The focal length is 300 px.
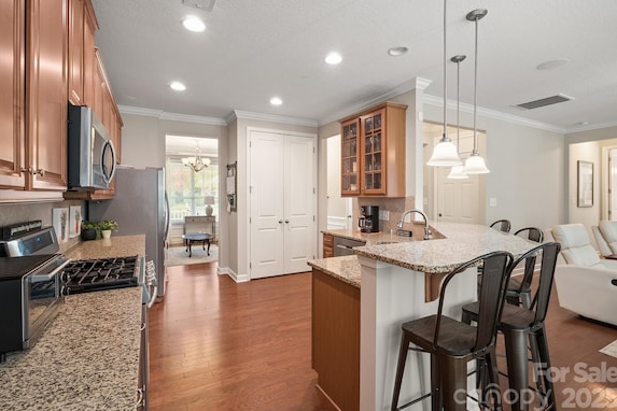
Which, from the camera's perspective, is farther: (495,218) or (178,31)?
(495,218)

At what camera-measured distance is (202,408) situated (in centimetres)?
188

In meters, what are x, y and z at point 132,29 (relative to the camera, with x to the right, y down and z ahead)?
(-1.32, -1.33, 2.21)

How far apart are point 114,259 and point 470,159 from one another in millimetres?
2815

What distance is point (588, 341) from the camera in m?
2.82

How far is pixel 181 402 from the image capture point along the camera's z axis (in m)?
1.92

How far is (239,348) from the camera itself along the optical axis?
261 cm

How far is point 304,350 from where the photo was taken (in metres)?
2.60

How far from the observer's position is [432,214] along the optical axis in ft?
19.3

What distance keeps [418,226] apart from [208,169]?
20.9 feet

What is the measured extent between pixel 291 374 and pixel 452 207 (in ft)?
14.3

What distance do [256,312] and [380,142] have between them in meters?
2.41

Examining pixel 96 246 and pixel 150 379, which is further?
pixel 96 246

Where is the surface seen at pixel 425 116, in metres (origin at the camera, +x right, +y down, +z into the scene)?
(1.49, -1.14, 3.90)

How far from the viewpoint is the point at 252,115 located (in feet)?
15.0

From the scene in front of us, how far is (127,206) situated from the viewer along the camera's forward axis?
136 inches

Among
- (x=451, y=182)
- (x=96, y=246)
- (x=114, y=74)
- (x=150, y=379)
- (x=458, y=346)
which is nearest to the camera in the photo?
(x=458, y=346)

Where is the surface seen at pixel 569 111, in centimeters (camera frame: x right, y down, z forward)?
(388, -141, 462)

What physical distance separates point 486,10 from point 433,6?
37 cm

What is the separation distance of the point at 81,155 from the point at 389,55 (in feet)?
8.21

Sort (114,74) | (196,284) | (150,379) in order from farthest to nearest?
(196,284), (114,74), (150,379)

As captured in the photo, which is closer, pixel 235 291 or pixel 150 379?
pixel 150 379

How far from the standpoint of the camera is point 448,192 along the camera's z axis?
5.54 m
